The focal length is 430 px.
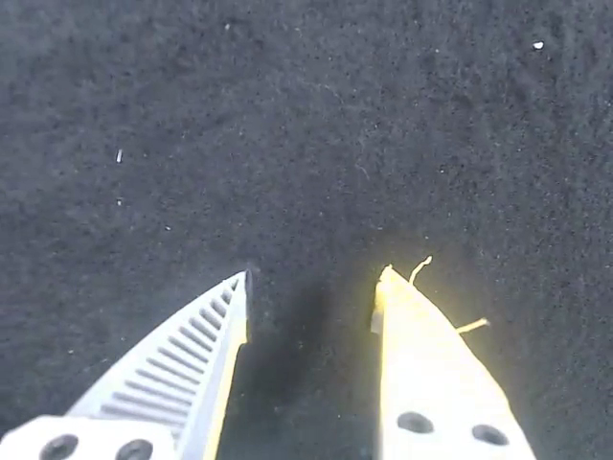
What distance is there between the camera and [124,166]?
0.118m

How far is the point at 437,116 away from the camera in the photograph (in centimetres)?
13.9

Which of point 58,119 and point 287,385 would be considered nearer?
point 58,119

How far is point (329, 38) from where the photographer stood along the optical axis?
0.126 m

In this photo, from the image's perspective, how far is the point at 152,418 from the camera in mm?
77

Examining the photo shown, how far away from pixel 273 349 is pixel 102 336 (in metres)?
0.050

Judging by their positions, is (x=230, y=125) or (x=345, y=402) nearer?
(x=230, y=125)

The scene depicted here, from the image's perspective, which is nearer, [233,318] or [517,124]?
[233,318]

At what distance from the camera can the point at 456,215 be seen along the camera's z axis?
14.7 cm

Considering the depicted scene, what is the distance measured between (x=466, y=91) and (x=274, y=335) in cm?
9.9

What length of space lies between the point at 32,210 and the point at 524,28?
0.517 feet

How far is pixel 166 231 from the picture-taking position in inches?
4.86

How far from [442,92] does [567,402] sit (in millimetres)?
133

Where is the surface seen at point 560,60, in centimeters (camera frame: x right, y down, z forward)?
(9.0, -5.5, 14.8)

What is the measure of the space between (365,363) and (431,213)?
55 millimetres

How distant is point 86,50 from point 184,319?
7.3 cm

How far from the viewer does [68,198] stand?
0.381ft

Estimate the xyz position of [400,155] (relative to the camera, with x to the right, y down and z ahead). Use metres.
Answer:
(0.033, -0.022, 0.138)

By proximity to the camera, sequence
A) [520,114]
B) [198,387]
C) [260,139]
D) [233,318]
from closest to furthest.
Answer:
[198,387] → [233,318] → [260,139] → [520,114]

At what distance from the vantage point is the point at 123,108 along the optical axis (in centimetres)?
11.6

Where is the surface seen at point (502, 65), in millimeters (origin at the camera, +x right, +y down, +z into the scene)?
(67, -51, 142)

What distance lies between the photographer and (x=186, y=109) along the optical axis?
120mm

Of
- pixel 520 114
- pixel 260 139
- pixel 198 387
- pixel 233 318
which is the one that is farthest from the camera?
pixel 520 114
